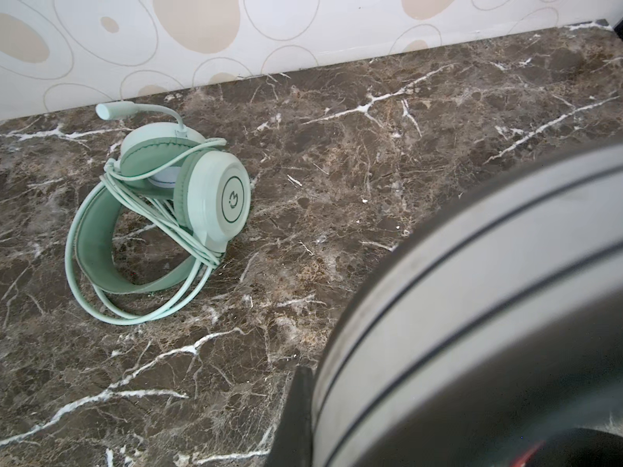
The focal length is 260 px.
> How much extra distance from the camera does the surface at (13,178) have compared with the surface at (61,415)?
Depth difference is 88 millimetres.
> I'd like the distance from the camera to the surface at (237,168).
It's roughly 309 millimetres from the lens.
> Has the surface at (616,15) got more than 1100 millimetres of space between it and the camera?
no
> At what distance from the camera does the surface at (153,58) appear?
That's 385 millimetres.
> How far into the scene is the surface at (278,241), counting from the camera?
The depth is 351 millimetres.
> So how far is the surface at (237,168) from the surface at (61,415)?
Approximately 321 millimetres.
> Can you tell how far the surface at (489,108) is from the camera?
Looks like 412 millimetres.
